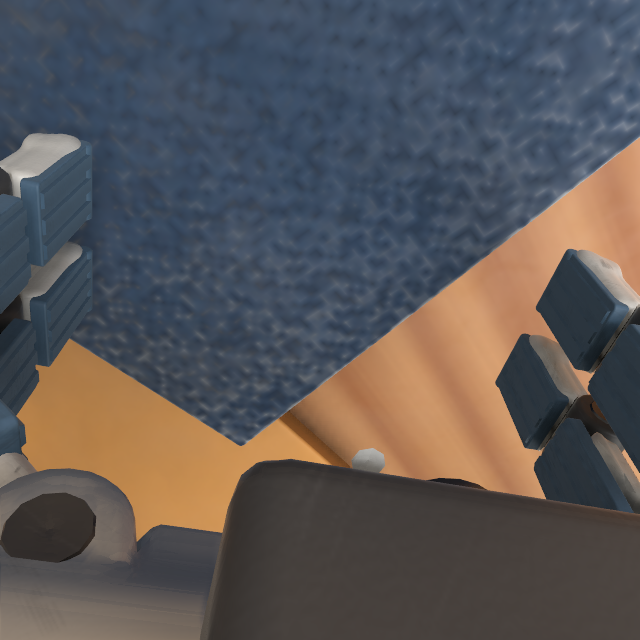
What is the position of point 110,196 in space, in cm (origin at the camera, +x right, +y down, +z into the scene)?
(-6.0, -3.6, 15.9)

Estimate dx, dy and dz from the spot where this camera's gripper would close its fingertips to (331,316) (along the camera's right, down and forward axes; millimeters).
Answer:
(3, 10, 31)

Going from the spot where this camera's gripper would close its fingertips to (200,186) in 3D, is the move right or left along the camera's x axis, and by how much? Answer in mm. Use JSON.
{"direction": "left", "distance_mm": 34}

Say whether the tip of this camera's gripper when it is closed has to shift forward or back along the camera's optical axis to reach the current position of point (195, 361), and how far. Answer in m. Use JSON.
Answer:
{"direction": "forward", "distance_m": 0.043}

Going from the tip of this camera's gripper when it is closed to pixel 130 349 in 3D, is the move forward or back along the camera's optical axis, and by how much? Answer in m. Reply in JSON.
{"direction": "forward", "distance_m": 0.041}

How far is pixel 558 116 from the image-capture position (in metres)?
0.14

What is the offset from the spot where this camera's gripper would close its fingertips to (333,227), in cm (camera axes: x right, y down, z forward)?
(0.4, -1.6, 1.3)

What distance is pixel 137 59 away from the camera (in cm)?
13.8

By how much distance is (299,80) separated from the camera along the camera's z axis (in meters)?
0.14

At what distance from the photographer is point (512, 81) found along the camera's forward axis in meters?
0.14

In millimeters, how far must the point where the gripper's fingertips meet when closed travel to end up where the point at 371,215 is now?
26

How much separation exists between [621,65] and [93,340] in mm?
175

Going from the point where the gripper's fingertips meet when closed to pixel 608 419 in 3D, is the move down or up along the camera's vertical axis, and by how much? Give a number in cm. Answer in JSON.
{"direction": "down", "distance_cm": 3.3}

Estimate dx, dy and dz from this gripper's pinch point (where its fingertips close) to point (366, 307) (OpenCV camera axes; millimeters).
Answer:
(15, 7, 29)

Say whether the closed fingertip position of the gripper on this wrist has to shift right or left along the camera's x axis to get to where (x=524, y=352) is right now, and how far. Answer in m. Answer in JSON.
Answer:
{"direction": "right", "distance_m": 0.057}

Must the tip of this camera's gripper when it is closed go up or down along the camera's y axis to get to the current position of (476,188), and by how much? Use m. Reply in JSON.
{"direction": "up", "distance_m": 0.026}

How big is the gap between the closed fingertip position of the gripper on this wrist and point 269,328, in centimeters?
4.1

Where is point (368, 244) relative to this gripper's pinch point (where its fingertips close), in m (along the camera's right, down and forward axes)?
(0.014, -0.011, 0.016)

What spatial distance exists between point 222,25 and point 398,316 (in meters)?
0.10

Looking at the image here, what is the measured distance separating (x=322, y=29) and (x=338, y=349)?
9.8cm
